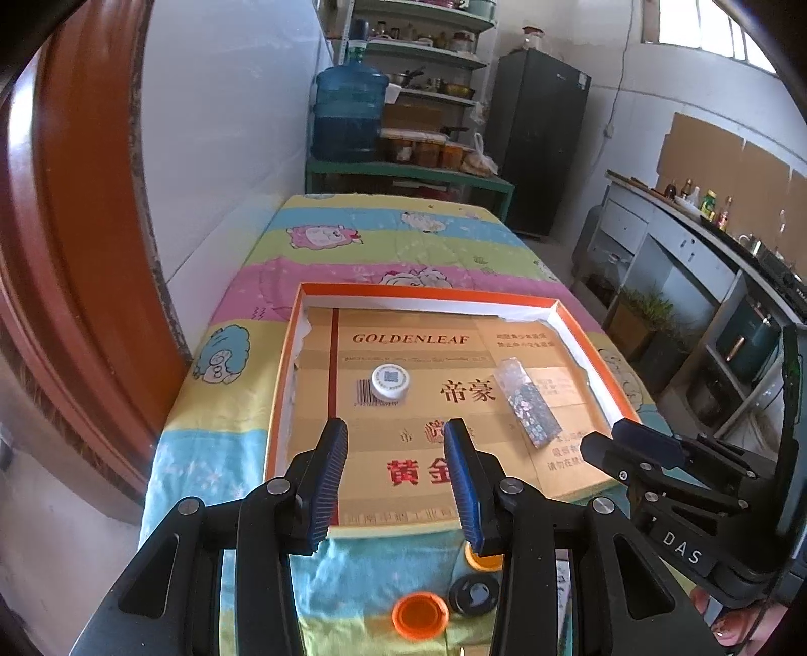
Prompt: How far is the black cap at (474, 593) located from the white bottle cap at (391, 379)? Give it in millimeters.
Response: 163 millimeters

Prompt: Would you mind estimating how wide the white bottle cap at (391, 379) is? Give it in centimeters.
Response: 2.9 centimeters

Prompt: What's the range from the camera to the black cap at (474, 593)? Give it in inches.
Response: 5.2 inches

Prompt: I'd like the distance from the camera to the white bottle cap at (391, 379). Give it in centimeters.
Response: 23.7 centimeters

